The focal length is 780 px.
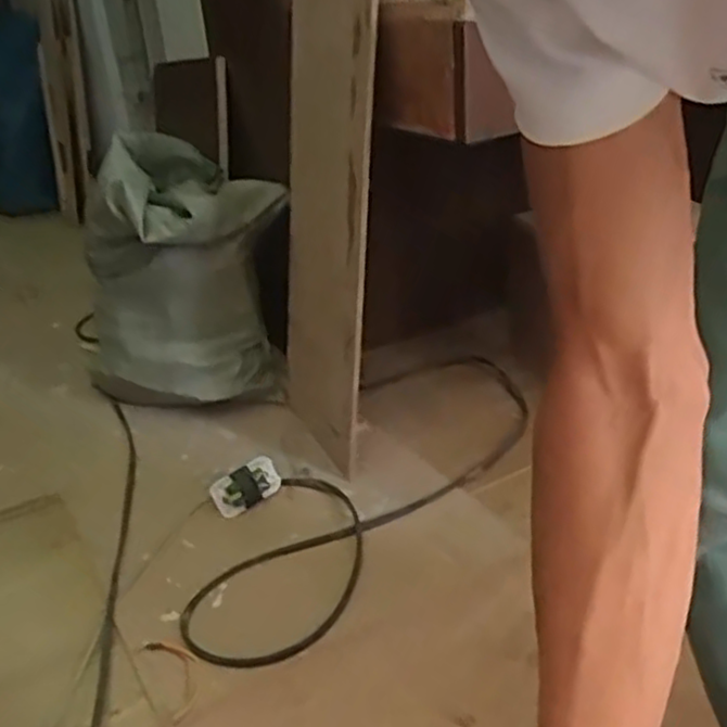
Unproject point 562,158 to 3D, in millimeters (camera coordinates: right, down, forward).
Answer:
(78, -80, 304)

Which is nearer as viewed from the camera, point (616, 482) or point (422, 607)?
point (616, 482)

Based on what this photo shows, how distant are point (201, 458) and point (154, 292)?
34.4 cm

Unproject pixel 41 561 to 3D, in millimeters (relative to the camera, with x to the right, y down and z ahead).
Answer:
(-543, 334, 1316)

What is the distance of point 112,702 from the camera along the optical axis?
100.2 cm

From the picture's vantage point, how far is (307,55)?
1.364 metres

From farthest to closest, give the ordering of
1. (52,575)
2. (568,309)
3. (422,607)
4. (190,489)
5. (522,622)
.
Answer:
(190,489)
(52,575)
(422,607)
(522,622)
(568,309)

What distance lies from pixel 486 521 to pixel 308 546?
11.39 inches

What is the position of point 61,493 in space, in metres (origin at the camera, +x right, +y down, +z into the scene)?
(-0.566, 0.243, 1.460)

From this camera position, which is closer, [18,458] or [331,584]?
[331,584]

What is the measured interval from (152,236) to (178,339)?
0.238 metres

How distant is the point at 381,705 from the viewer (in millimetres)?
936

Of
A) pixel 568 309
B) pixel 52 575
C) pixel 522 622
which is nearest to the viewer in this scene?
pixel 568 309

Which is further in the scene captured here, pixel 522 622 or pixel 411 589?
pixel 411 589

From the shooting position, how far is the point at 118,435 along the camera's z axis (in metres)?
1.619

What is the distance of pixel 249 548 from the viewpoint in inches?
49.79

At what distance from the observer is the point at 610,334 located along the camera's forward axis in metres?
0.342

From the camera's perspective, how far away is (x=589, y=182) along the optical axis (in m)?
0.306

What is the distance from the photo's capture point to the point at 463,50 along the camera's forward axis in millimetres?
1039

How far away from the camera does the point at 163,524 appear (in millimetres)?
1329

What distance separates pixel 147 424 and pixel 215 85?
776 mm

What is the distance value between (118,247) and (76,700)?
0.828 m

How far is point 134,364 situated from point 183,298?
0.541 feet
